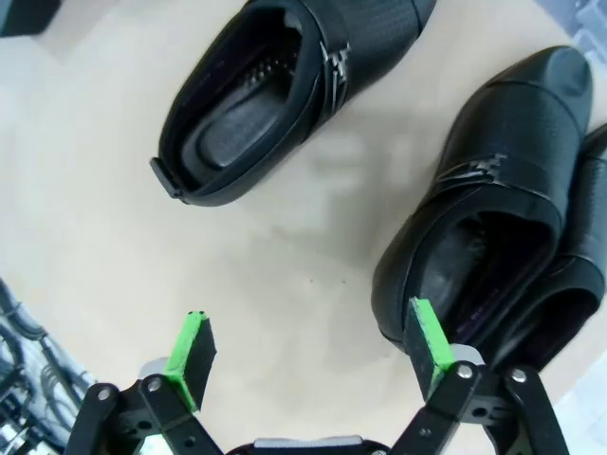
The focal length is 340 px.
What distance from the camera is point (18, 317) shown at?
50.7cm

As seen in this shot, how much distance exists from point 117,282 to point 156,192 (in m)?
0.103

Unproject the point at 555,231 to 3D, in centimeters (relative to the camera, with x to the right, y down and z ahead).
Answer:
(13.8, -0.3, 15.4)

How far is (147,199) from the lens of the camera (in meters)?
0.277

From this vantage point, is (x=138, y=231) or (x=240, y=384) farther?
(x=240, y=384)

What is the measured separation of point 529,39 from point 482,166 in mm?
154

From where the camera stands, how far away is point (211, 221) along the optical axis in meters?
0.275

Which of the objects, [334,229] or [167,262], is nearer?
[334,229]

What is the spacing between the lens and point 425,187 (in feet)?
0.826

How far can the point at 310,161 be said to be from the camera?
0.841 ft

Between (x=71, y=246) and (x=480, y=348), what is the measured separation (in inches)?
14.62

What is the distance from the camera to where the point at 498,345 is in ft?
0.603

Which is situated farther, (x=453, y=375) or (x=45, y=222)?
(x=45, y=222)

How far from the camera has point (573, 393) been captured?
0.928 feet

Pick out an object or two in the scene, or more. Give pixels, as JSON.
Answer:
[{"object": "single shoe", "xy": [285, 89]}]

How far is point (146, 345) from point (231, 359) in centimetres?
9.3

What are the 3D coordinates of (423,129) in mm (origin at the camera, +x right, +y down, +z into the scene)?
(90, -82, 241)

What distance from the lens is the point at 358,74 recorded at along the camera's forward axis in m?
0.193
